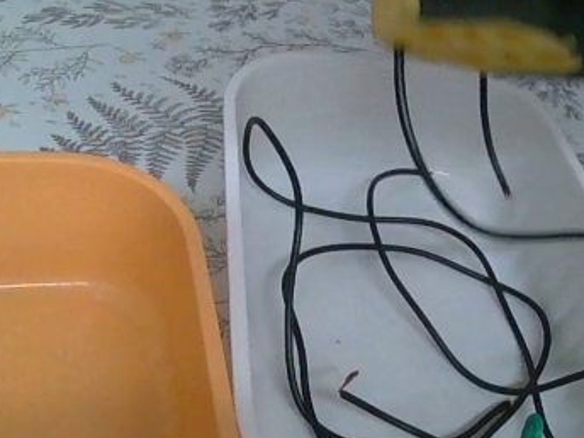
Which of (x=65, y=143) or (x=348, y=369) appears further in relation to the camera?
(x=65, y=143)

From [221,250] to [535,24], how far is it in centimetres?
19.7

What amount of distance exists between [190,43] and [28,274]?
0.719 feet

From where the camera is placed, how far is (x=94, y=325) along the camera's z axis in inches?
10.79

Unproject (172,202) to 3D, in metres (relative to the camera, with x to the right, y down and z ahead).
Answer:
(-0.044, -0.005, 0.246)

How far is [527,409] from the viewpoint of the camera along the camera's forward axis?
0.277 m

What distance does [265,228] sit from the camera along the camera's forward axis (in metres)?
0.329

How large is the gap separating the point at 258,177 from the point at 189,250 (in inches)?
4.91

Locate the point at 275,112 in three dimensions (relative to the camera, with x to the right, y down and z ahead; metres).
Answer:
(-0.008, -0.053, 0.340)

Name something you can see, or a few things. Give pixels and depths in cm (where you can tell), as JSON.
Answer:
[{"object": "cables", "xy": [554, 231]}, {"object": "white bin", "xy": [333, 94], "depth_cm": 34.6}]

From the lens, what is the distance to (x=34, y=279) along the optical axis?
11.03 inches

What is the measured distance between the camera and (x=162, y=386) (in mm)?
258

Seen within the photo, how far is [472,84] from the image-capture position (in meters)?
0.347

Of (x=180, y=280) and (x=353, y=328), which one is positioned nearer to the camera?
(x=180, y=280)

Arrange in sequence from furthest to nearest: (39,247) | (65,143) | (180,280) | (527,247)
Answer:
(65,143)
(527,247)
(39,247)
(180,280)

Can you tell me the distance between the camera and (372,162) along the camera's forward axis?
370 mm

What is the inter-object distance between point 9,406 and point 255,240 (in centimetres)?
13.1

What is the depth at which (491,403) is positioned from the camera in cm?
27.7
